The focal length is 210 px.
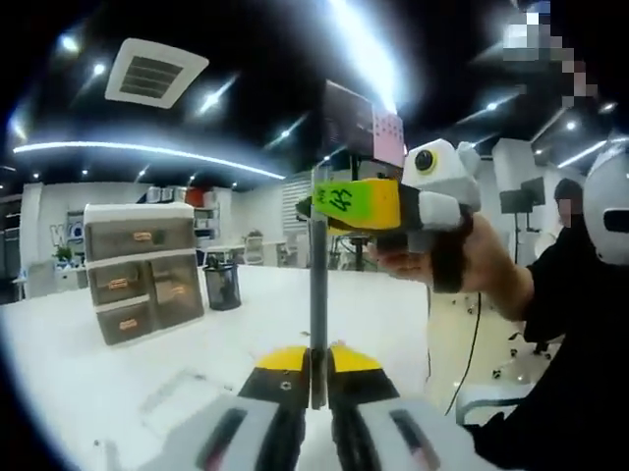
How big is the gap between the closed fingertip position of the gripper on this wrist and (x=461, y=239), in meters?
0.138

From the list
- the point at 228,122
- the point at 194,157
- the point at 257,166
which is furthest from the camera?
the point at 257,166

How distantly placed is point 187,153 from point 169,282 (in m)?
3.995

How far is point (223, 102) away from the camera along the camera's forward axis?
81.03 inches

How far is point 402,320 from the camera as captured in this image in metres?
0.343

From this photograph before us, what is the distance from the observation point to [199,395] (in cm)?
14.5

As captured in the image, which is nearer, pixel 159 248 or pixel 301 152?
pixel 159 248

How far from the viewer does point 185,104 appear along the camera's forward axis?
5.964 feet

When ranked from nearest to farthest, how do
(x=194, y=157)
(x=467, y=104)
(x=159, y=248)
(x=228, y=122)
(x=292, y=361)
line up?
(x=292, y=361) < (x=159, y=248) < (x=467, y=104) < (x=228, y=122) < (x=194, y=157)

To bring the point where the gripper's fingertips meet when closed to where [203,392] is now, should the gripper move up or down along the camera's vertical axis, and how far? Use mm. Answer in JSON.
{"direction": "down", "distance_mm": 99}

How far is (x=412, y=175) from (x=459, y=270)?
105 millimetres

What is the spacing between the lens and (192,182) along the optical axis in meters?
4.520

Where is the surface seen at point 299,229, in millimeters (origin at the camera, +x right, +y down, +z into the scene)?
(-486, -511, 5249)

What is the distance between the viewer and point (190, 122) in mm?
2250

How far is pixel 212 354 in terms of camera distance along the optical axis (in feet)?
0.797

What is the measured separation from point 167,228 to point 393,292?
0.540 metres

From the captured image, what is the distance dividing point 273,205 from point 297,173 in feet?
3.502

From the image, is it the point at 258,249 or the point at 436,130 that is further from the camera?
the point at 258,249

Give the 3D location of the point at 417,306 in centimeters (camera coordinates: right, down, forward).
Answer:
(21.1, 12.3, 39.5)

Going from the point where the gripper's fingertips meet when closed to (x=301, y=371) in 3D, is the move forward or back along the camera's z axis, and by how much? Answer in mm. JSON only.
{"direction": "back", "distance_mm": 44}

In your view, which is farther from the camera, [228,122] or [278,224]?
[278,224]

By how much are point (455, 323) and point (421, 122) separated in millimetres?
2898

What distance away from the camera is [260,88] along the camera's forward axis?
1.953 metres

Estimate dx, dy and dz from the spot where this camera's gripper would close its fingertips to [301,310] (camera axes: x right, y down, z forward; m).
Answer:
(-0.034, 0.082, 0.307)

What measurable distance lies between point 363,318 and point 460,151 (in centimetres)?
32.1

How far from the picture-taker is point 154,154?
2821 millimetres

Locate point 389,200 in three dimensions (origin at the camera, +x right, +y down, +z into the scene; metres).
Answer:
(0.038, -0.026, 0.104)
